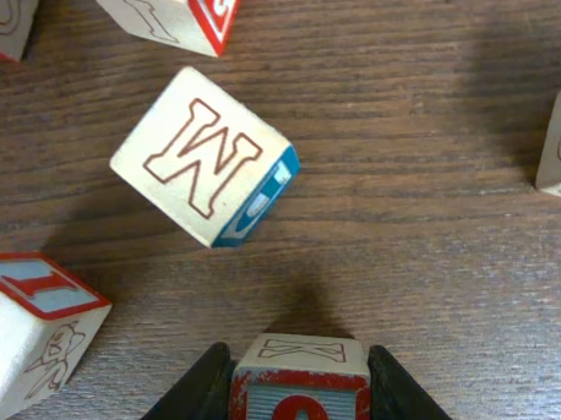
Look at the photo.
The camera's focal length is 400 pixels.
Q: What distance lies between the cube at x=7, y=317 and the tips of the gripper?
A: Distance is 2.6 inches.
